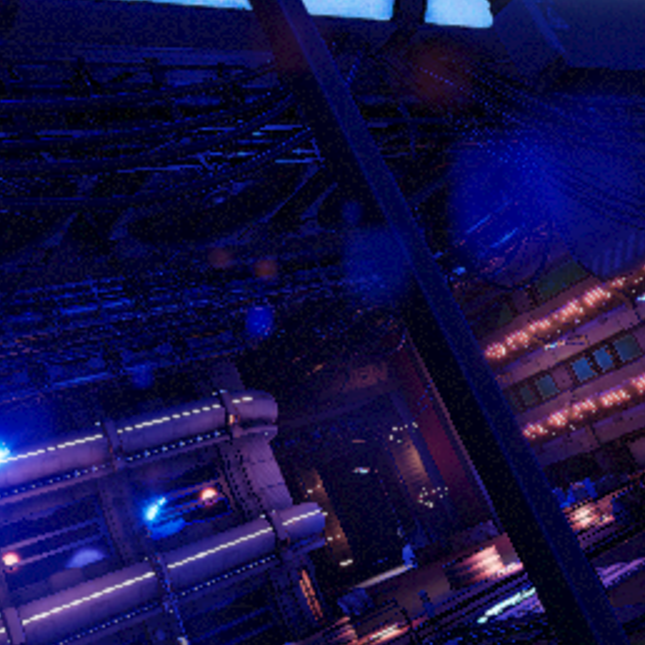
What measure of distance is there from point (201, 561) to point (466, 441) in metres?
23.2

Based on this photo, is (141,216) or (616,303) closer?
(141,216)

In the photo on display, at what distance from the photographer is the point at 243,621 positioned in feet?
87.8

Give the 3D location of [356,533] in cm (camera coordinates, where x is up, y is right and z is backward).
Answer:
(-1369, 184, -5194)

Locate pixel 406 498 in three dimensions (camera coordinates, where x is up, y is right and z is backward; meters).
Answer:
(-10.29, 4.49, -47.23)

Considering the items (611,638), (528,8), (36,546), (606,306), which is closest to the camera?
(611,638)

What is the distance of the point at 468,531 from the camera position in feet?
143

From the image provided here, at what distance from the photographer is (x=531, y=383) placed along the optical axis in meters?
46.5

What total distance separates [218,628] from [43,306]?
44.1 feet

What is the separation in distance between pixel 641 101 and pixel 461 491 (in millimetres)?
34940

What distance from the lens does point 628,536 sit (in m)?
27.0

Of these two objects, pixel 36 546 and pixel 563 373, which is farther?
pixel 563 373

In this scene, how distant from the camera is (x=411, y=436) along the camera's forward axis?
4639 cm

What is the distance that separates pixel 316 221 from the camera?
23306 mm

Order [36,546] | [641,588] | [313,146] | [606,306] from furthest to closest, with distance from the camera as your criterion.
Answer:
[606,306]
[36,546]
[641,588]
[313,146]

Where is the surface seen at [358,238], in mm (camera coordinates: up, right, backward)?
(3019, 1114, -30315)

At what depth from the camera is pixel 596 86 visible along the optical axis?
626cm

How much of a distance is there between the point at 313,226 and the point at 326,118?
19.4 meters

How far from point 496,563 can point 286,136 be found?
20.4 metres

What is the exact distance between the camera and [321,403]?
141ft

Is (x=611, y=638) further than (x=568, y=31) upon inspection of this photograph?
No

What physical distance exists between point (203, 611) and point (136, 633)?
8.71 ft

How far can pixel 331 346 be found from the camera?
38.7 m
